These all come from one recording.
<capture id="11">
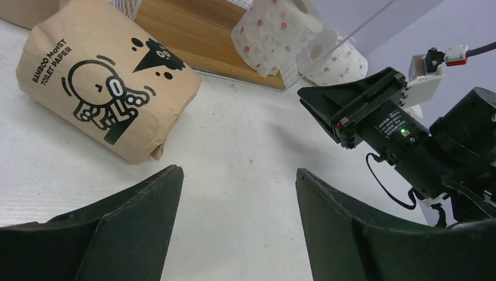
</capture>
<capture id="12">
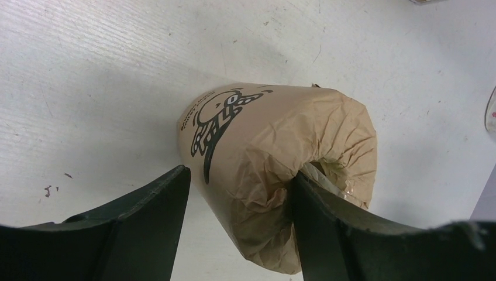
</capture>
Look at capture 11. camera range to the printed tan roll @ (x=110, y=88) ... 188 mm
